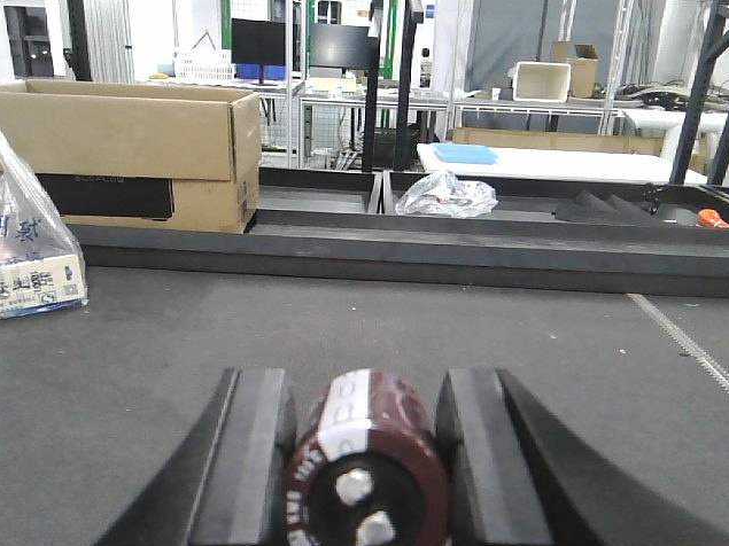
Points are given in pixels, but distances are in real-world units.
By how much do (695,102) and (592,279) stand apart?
1180 millimetres

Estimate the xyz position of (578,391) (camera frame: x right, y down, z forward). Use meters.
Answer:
(0.263, 0.146, 0.709)

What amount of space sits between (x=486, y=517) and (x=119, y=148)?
0.976 m

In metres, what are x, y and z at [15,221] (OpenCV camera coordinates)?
(-0.498, -0.073, 0.815)

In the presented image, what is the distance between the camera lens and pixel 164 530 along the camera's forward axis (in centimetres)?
7.3

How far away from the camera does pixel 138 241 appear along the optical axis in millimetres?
966

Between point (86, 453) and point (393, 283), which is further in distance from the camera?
point (393, 283)

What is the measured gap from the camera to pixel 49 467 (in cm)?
55.2

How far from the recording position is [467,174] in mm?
1901

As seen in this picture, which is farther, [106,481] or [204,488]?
[106,481]

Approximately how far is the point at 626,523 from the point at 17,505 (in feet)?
1.905

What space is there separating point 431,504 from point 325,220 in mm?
1115

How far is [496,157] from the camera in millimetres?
2152

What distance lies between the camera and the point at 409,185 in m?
1.803

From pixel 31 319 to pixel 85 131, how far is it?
1.028 feet

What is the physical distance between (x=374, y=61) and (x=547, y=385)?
4.302ft

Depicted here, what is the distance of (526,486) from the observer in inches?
3.32

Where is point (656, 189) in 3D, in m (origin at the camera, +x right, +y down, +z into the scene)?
(0.916, -0.263, 1.793)

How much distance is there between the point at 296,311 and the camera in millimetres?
868

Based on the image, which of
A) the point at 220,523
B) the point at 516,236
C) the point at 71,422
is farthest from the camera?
the point at 516,236

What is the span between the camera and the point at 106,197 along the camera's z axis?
96.6 cm

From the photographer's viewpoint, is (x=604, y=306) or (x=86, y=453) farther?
(x=604, y=306)

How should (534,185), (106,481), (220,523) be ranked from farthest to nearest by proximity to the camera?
(534,185) → (106,481) → (220,523)
